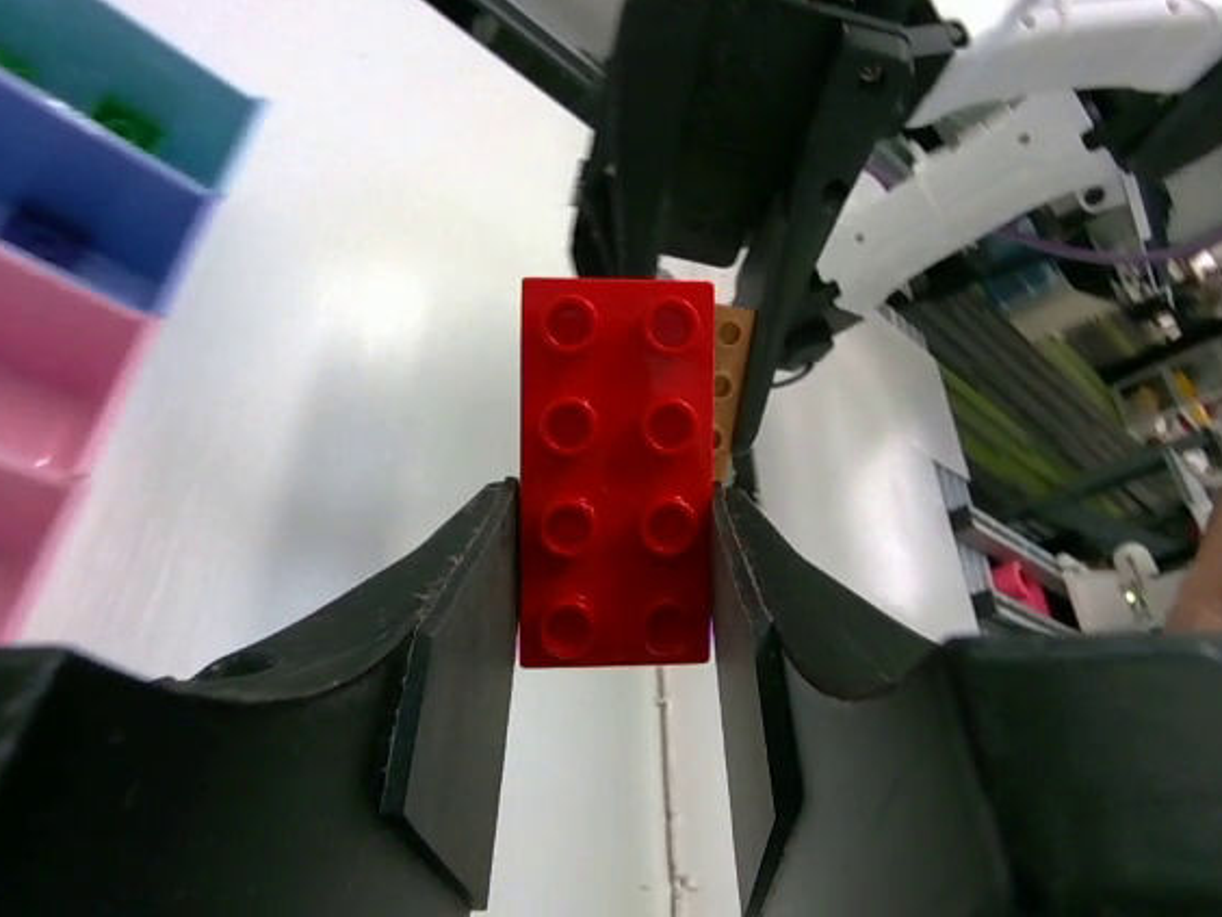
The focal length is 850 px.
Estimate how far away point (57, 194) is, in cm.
37.0
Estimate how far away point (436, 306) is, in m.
0.551
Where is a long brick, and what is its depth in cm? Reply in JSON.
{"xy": [616, 473], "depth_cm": 13.6}
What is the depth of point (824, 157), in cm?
24.5
